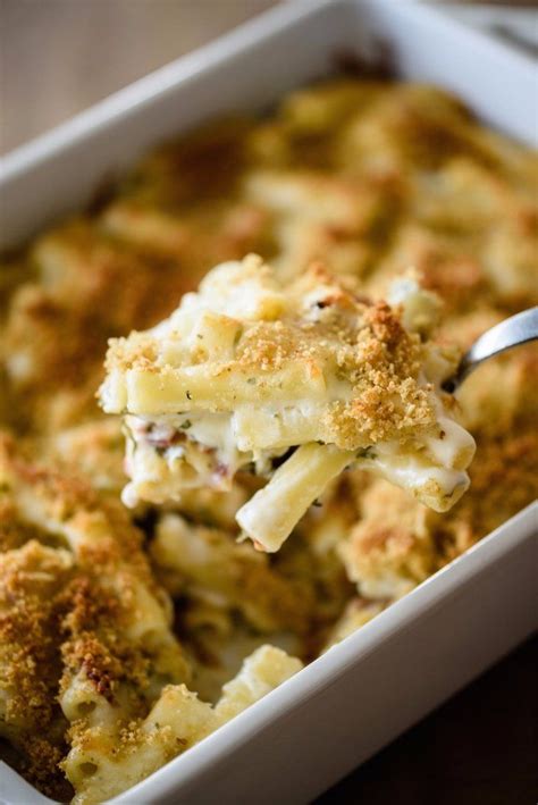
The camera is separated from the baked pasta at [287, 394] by 15 inches.
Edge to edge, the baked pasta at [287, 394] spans 3 inches.
